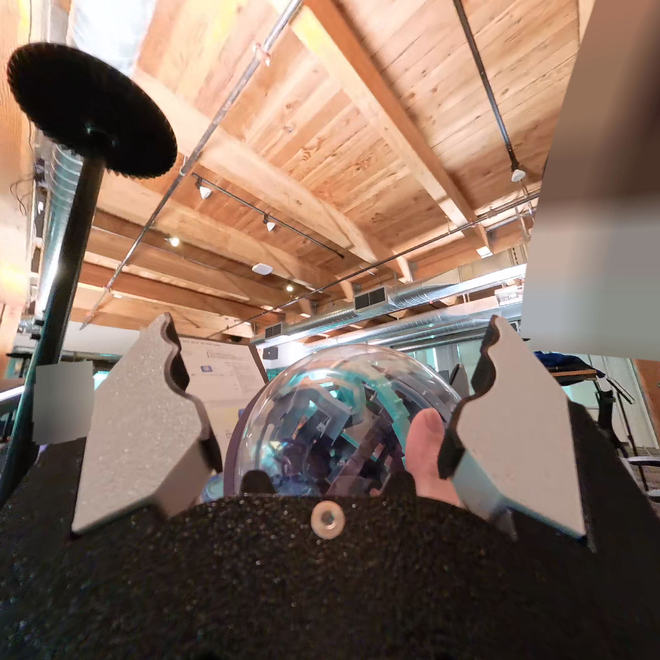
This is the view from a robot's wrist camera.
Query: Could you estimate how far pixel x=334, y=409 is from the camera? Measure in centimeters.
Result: 15.9 cm
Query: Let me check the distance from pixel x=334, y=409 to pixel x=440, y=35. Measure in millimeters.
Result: 2828 mm
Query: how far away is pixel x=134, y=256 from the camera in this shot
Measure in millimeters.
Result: 3993 mm
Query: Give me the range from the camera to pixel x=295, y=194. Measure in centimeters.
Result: 304.2 cm
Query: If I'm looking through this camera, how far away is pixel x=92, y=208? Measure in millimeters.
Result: 808 mm
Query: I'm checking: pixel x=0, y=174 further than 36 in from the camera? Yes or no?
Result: Yes
